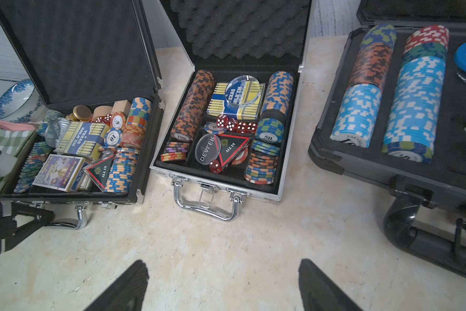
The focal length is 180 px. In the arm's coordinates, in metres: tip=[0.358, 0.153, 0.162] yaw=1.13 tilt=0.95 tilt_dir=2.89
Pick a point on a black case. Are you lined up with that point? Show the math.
Black case: at (411, 180)
Spot straight below the gripper: (254, 257)
Gap right in the image ≈ 0.164 m
Gap up in the image ≈ 0.066 m
Image right, in the arm's axes = (cos(yaw), sin(yaw)) = (cos(1.13), sin(1.13)) = (0.427, 0.904)
Image up, in the arm's axes = (-sin(yaw), cos(yaw)) = (-0.904, 0.427)
Move = gap right × image right + gap up × image up = 0.164 × (0.427, 0.904) + 0.066 × (-0.904, 0.427) = (0.010, 0.176) m
New position = tip + move = (0.358, 0.153) + (0.010, 0.176) = (0.368, 0.329) m
Distance to move = √(0.010² + 0.176²) = 0.176 m
Lined up (within 0.02 m)? 0.176 ≥ 0.02, so no
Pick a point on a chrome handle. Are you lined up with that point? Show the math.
Chrome handle: at (208, 209)
Spot straight below the gripper: (254, 257)
Gap right in the image ≈ -0.062 m
Gap up in the image ≈ 0.056 m
Image right, in the arm's axes = (cos(yaw), sin(yaw)) = (cos(1.13), sin(1.13)) = (0.427, 0.904)
Image up, in the arm's axes = (-sin(yaw), cos(yaw)) = (-0.904, 0.427)
Move = gap right × image right + gap up × image up = -0.062 × (0.427, 0.904) + 0.056 × (-0.904, 0.427) = (-0.077, -0.032) m
New position = tip + move = (0.358, 0.153) + (-0.077, -0.032) = (0.281, 0.121) m
Distance to move = √((-0.077)² + (-0.032)²) = 0.083 m
Lined up (within 0.02 m)? 0.083 ≥ 0.02, so no
